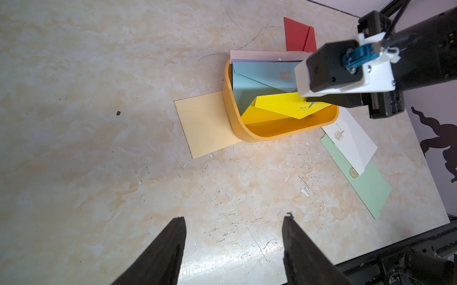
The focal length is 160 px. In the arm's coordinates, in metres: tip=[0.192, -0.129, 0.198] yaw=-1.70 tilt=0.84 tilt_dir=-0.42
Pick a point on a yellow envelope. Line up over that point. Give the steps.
Yellow envelope: pixel (276, 106)
Where the gripper would land: (195, 205)
Offset right in the image ≈ 0.105 m
Offset up in the image ≈ 0.141 m
Image right, in the arm's axes = (cos(yaw), sin(yaw)) = (cos(-1.70), sin(-1.70)) = (-0.129, -0.992)
Image up, in the arm's axes = (-sin(yaw), cos(yaw)) = (0.992, -0.129)
Move = offset right · image right + offset up · image up = 0.105 · (-0.129, -0.992) + 0.141 · (0.992, -0.129) = (0.126, -0.122) m
New position = tip + move = (0.192, -0.129) + (0.126, -0.122) = (0.318, -0.251) m
Distance to move = √(0.126² + (-0.122)²) = 0.175 m
Lined up already (within 0.02 m)? 0.175 ≥ 0.02, so no
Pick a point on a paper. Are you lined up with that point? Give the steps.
Paper: pixel (202, 112)
Where the gripper would land: (195, 205)
Offset right in the image ≈ 0.001 m
Offset up in the image ≈ 0.162 m
Image right, in the arm's axes = (cos(yaw), sin(yaw)) = (cos(-1.70), sin(-1.70)) = (-0.129, -0.992)
Image up, in the arm's axes = (-sin(yaw), cos(yaw)) = (0.992, -0.129)
Move = offset right · image right + offset up · image up = 0.001 · (-0.129, -0.992) + 0.162 · (0.992, -0.129) = (0.161, -0.022) m
New position = tip + move = (0.192, -0.129) + (0.161, -0.022) = (0.353, -0.151) m
Distance to move = √(0.161² + (-0.022)²) = 0.162 m
Lined up (within 0.02 m)? 0.162 ≥ 0.02, so no
